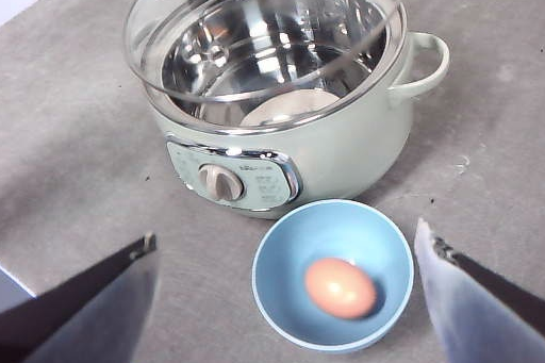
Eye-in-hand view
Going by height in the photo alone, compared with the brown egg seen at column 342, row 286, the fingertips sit higher.
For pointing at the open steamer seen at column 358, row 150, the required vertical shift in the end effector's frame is down.
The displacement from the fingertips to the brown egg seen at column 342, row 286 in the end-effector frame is 1.5 inches right, 6.0 inches down and 7.3 inches forward.
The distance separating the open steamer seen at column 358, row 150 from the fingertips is 10.2 inches.
